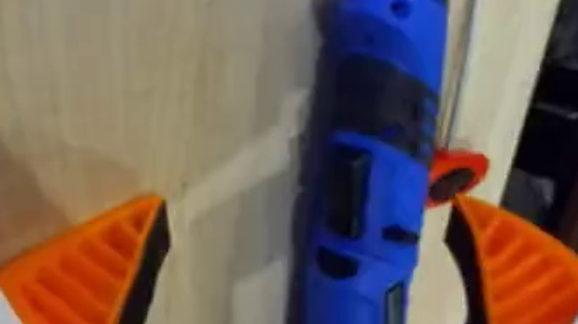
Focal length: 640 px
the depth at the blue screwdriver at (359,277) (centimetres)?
~21.9 cm.
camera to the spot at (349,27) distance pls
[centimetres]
~20.3 cm.
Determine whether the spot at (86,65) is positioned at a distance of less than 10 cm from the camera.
Nope.
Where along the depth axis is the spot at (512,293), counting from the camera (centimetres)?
~15.3 cm.
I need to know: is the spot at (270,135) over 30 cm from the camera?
Nope.
